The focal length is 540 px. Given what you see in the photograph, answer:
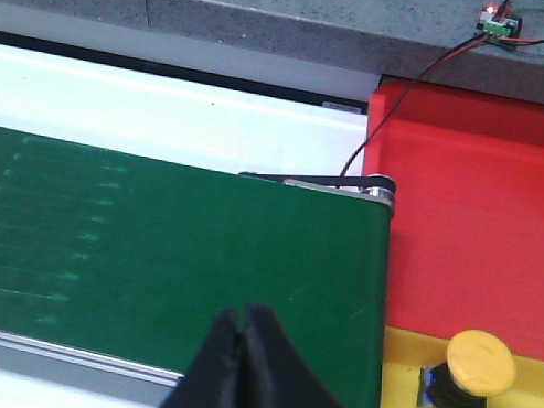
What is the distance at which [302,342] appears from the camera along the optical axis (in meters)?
0.318

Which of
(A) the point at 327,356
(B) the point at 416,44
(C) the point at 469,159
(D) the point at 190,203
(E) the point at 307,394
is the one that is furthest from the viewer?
(C) the point at 469,159

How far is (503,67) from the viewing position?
466 millimetres

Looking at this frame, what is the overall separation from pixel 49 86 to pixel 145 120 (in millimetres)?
106

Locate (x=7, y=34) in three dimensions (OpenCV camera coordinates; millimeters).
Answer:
(-276, -177, 555)

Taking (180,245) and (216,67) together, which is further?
(216,67)

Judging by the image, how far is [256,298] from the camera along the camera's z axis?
1.087ft

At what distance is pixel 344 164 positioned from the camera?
50.1 centimetres

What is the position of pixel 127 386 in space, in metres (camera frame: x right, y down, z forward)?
(-0.097, 0.122, 0.359)

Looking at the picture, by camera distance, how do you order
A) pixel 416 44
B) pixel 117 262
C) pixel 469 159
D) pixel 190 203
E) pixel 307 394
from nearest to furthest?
pixel 307 394 → pixel 117 262 → pixel 190 203 → pixel 416 44 → pixel 469 159

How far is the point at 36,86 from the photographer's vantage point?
1.703ft

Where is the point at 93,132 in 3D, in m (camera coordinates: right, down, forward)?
(-0.164, -0.065, 0.490)

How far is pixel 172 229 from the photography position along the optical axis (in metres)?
0.354

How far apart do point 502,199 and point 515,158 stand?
2.17 inches

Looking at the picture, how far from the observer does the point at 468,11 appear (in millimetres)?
497

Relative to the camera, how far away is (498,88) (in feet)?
1.586

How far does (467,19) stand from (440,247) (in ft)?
0.665

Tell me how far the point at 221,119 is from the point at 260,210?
0.173m

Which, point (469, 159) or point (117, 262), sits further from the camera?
point (469, 159)

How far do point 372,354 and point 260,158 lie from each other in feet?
0.742

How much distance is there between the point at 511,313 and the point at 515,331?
0.046ft

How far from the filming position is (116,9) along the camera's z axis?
1.591ft

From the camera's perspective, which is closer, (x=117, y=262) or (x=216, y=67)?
(x=117, y=262)
